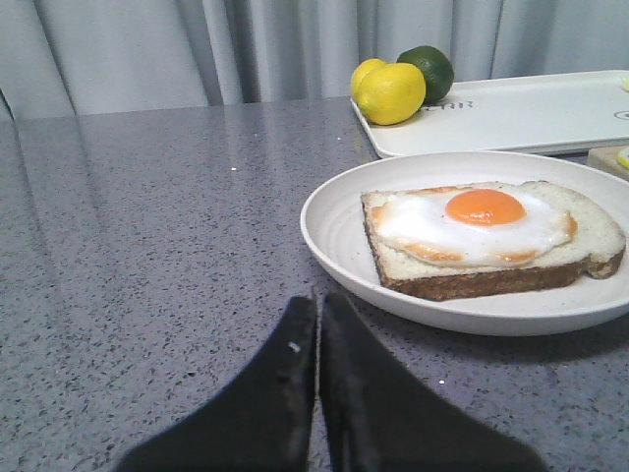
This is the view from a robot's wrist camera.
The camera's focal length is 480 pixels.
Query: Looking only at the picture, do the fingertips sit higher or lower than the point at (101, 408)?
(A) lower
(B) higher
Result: B
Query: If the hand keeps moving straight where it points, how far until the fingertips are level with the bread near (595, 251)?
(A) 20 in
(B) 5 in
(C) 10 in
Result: B
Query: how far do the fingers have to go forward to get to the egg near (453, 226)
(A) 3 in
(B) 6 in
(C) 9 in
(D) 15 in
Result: B
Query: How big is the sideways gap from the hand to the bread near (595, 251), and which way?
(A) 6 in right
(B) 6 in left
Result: A
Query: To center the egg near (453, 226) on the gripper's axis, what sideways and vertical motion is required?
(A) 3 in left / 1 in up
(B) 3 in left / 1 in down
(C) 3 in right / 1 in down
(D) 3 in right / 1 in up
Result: C
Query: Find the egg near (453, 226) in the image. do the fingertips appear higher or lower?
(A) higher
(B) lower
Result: B
